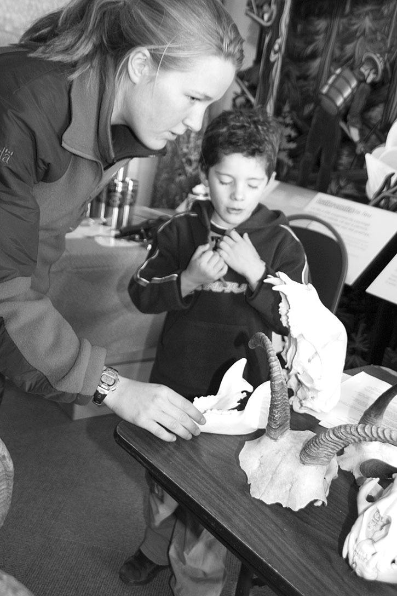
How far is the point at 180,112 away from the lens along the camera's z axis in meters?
1.01

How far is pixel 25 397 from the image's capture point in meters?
2.72

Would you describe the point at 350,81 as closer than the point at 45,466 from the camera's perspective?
No

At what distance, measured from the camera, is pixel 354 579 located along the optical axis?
0.73m

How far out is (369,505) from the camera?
795mm

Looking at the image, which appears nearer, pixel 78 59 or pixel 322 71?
pixel 78 59

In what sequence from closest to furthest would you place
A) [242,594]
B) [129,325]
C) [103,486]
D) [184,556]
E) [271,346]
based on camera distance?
[271,346]
[242,594]
[184,556]
[103,486]
[129,325]

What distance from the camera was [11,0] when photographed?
2.65 metres

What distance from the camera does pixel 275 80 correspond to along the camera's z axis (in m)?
3.08

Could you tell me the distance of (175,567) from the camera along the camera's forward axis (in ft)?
4.72

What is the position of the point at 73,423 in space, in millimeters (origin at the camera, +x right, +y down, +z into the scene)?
(-605, 603, 2564)

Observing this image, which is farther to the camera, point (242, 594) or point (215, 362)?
point (215, 362)

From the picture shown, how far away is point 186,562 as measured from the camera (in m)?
1.41

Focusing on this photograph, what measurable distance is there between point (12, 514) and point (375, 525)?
1.54 m

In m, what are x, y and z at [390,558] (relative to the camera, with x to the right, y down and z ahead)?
(0.26, 0.35, 0.71)

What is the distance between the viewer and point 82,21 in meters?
0.99

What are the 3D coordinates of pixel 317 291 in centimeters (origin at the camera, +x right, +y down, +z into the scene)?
(41, -2, 183)

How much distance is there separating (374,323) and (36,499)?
179 centimetres

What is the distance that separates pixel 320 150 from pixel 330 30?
2.01 feet

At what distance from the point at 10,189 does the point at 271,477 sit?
645mm

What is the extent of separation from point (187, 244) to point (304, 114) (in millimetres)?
1741

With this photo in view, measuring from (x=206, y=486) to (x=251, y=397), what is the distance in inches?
8.7

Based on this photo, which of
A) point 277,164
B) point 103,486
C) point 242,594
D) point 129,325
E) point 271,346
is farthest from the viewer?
point 277,164
